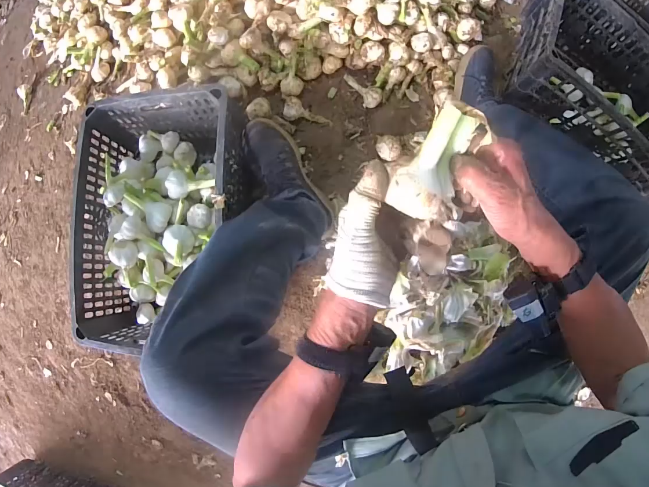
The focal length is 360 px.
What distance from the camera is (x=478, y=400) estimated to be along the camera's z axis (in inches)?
16.07

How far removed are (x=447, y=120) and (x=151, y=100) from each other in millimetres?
507

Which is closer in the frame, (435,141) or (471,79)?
(435,141)

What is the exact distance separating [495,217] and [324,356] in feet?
0.643

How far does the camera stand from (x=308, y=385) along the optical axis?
1.040 ft

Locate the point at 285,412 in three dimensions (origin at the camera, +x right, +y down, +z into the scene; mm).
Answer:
(-36, 163, 312)

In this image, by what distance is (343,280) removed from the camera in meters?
0.303

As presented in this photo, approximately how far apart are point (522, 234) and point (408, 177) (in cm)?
12.4

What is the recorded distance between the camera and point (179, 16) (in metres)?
0.633

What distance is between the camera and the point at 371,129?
741mm

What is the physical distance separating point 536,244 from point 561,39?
0.831 meters

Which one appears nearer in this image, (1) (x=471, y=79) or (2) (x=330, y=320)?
(2) (x=330, y=320)

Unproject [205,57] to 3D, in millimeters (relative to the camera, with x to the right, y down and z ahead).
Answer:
(-269, -408, 686)

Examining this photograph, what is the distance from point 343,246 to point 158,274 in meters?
0.452

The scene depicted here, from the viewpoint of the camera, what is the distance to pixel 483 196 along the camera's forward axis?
0.279 metres

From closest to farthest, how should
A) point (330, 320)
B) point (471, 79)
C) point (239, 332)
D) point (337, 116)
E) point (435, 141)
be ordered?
point (435, 141)
point (330, 320)
point (239, 332)
point (471, 79)
point (337, 116)

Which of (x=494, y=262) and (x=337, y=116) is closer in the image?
(x=494, y=262)

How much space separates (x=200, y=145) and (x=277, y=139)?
0.203m

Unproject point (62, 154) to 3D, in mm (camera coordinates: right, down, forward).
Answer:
(-713, -211, 749)

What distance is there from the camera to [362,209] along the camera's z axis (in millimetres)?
283

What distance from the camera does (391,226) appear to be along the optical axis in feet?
1.094

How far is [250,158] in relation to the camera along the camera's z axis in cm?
67.5

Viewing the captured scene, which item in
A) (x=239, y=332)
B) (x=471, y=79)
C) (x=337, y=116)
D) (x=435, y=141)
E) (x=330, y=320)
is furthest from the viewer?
(x=337, y=116)
